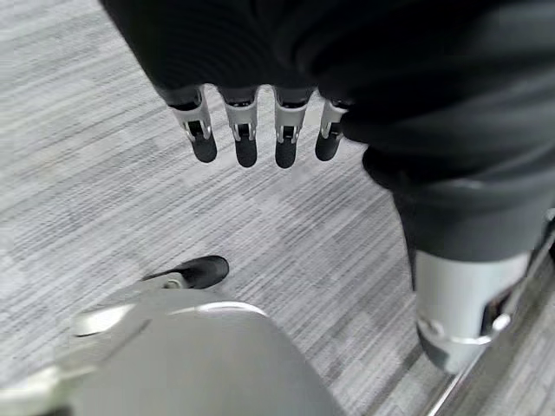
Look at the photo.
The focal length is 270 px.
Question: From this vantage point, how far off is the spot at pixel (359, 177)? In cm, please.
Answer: approx. 78.2 cm

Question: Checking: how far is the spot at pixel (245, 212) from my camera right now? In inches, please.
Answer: approx. 25.7 in

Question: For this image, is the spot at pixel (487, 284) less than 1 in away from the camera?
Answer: no

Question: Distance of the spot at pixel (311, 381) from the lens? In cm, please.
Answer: approx. 15.3 cm

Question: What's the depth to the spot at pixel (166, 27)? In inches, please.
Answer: approx. 2.6 in

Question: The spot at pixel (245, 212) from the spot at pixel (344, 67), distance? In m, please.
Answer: approx. 0.605 m

